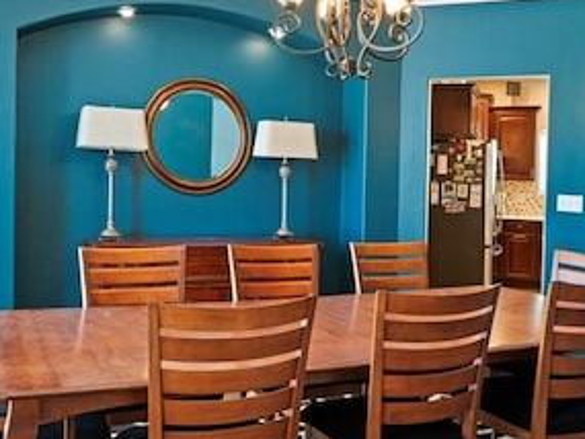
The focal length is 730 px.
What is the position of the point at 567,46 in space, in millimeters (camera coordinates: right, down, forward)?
(1880, -1192, 4989)

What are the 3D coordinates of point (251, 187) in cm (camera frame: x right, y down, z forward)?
(-30, -23, 524)

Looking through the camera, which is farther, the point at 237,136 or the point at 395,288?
the point at 237,136

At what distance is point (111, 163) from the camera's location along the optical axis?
4.58 meters

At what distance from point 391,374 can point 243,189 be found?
10.1 ft

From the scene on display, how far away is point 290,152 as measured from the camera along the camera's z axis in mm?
4974

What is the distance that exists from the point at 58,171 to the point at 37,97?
0.48 m

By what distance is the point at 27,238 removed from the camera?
14.9 ft

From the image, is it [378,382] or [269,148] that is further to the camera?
[269,148]

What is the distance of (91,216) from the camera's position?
186 inches

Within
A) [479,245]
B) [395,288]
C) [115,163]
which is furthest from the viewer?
[479,245]

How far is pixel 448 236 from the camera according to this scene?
5908 millimetres

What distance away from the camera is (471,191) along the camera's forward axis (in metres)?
5.97

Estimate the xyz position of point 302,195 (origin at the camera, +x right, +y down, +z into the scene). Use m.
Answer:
(0.07, -0.18, 5.43)

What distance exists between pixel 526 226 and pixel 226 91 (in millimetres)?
4090

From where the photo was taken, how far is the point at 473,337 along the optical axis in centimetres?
236

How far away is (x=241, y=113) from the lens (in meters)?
5.13

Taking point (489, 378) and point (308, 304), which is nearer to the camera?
point (308, 304)

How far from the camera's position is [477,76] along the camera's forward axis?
5201 mm

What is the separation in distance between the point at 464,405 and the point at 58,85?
129 inches

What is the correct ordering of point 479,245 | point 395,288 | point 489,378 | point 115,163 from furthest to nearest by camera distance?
point 479,245
point 115,163
point 395,288
point 489,378

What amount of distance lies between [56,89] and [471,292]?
320cm

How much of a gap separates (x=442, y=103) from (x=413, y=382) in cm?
372
